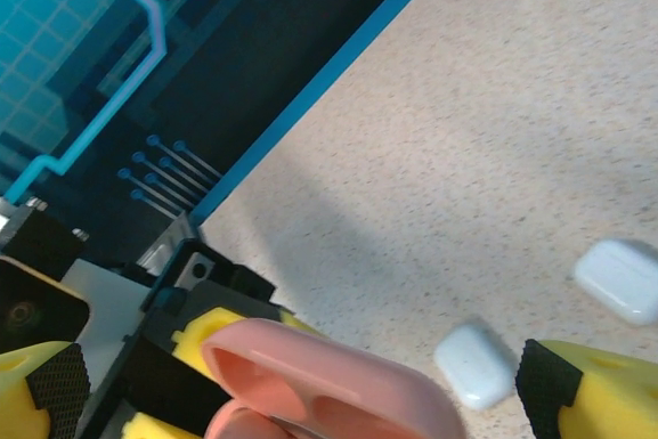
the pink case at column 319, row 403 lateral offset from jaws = 0.004 m right
